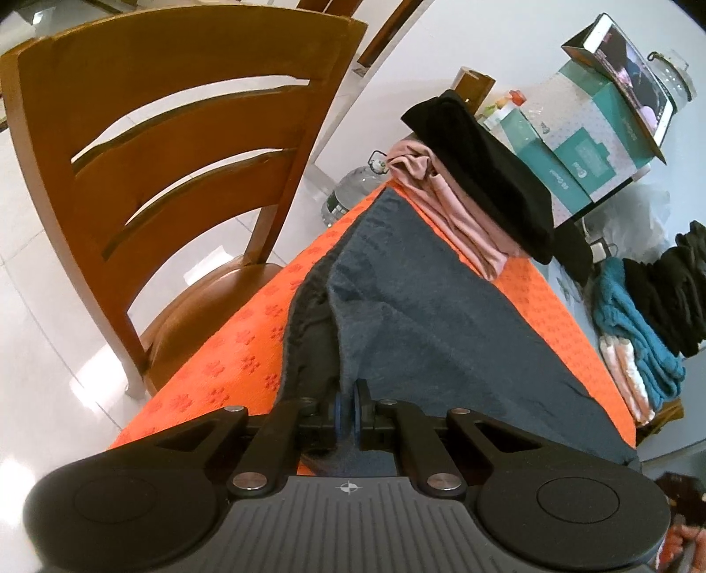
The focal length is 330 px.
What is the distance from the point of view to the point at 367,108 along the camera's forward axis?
1.149m

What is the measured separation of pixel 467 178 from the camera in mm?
325

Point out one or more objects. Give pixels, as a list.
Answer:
- grey trousers (441, 326)

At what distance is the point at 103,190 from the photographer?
8.13 inches

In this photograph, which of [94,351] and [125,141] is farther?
[94,351]

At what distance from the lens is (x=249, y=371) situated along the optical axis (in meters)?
0.187

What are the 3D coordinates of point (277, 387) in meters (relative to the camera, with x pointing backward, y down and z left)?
(-0.190, 0.050, 0.043)

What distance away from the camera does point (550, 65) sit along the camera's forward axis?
70.2cm

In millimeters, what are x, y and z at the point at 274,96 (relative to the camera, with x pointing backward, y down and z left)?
(-343, -259, 94)

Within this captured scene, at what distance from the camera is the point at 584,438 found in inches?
14.22

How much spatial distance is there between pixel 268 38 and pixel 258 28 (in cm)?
2.3

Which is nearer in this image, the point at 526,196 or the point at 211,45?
the point at 211,45

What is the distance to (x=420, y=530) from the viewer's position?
46 mm

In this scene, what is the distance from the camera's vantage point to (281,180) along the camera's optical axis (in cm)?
48.6

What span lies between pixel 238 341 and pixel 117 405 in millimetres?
809

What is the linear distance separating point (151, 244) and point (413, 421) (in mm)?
361

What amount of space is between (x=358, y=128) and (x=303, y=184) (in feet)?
1.218

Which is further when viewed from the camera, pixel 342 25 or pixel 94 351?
pixel 94 351
